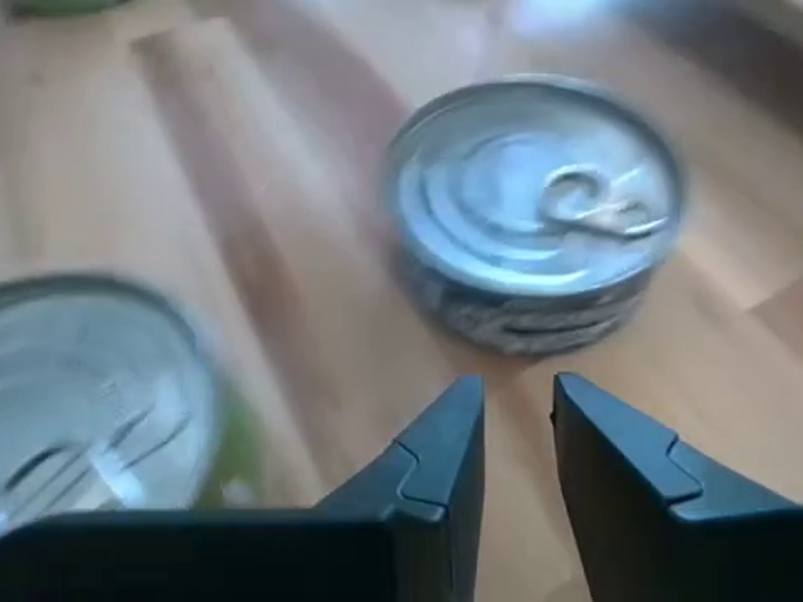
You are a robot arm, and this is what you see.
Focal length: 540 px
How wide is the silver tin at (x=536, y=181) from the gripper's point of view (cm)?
Approx. 8.1 cm
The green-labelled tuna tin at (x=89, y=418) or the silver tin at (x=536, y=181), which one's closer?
The green-labelled tuna tin
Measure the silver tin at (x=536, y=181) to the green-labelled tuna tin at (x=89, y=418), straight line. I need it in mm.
Approx. 121 mm
